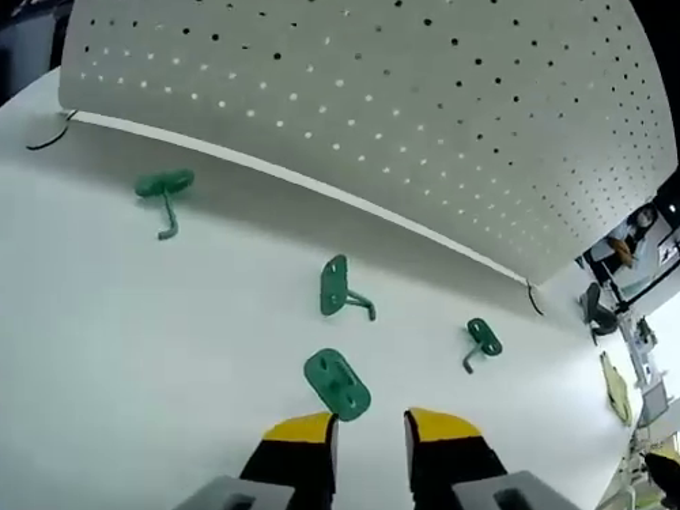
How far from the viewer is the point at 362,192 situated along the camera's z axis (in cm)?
27.2

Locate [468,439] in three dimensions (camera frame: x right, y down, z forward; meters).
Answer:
(0.038, 0.055, 0.067)

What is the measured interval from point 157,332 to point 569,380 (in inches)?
20.60

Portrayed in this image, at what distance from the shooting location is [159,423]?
0.322 ft

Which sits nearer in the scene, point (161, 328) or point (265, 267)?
point (161, 328)

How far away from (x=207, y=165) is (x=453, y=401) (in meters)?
0.28

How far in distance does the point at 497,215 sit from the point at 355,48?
0.776ft

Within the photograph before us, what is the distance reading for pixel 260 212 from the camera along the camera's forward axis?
8.41 inches

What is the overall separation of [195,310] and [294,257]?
82 mm

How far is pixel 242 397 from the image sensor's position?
0.419 ft

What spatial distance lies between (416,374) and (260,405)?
116 millimetres

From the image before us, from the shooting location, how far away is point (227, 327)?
14.9cm

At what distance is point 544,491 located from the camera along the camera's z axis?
35 mm

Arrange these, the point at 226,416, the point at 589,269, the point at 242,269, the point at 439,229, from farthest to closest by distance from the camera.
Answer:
the point at 589,269 → the point at 439,229 → the point at 242,269 → the point at 226,416

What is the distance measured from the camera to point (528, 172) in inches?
9.63

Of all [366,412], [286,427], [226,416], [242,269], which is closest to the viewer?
[286,427]

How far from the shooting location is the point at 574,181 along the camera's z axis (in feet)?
0.81

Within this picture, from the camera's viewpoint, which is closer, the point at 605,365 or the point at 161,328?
the point at 161,328

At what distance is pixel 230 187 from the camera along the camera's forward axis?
0.703 ft

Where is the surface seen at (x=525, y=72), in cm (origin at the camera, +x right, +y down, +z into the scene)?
(14.7, -15.7, 16.5)

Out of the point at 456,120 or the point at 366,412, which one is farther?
the point at 456,120

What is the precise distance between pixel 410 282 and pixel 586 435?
41.4 centimetres

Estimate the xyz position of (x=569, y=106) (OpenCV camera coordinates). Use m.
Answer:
(0.209, -0.148, 0.179)
